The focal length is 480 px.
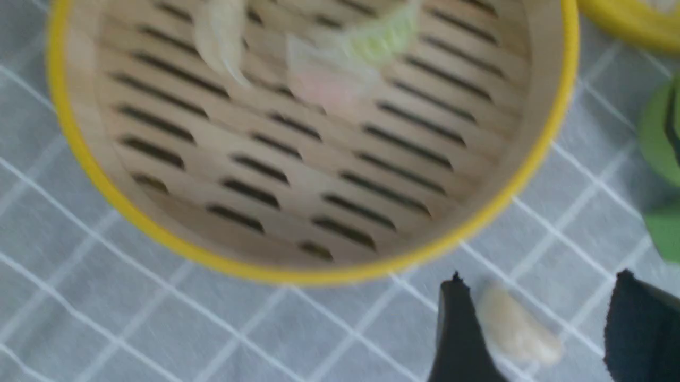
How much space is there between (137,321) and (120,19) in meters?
0.15

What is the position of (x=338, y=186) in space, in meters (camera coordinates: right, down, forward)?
(-0.005, -0.006, 0.229)

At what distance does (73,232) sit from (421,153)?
0.18 meters

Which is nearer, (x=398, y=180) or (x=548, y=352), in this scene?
(x=398, y=180)

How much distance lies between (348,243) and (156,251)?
0.343ft

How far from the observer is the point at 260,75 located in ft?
0.74

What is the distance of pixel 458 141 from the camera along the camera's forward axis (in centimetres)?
23.4

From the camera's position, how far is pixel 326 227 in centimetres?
22.9

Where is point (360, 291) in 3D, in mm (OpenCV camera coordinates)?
(6, 50, 264)

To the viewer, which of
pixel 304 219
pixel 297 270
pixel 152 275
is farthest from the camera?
pixel 152 275

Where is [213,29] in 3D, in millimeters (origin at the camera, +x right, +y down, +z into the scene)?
(-61, -76, 216)

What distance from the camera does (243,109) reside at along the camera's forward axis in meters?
0.23

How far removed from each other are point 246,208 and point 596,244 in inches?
7.69

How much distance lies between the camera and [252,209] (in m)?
0.23

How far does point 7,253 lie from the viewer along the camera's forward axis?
248 millimetres

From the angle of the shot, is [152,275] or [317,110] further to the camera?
[152,275]

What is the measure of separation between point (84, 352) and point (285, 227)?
13.0cm

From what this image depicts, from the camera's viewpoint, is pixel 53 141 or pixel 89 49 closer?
pixel 89 49

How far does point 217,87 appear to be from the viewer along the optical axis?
22.6 cm

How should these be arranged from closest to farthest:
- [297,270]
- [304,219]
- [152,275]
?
1. [297,270]
2. [304,219]
3. [152,275]

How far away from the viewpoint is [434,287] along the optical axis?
0.27m

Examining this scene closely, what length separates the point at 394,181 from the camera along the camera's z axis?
23.0cm

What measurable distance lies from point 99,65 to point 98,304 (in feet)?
0.40
